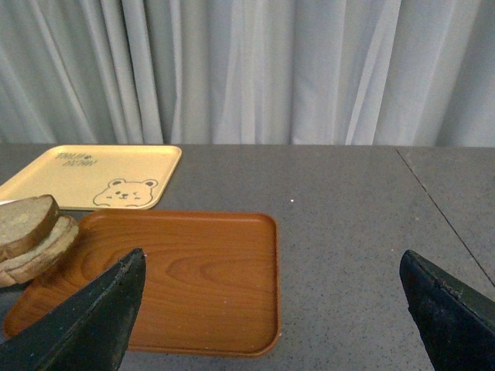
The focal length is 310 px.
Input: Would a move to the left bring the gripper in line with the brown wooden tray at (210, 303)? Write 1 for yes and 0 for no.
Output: 1
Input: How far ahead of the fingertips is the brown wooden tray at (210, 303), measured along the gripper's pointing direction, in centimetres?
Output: roughly 17.2 centimeters
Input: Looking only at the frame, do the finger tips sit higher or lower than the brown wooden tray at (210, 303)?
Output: higher
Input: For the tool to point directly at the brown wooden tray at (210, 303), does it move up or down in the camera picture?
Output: down
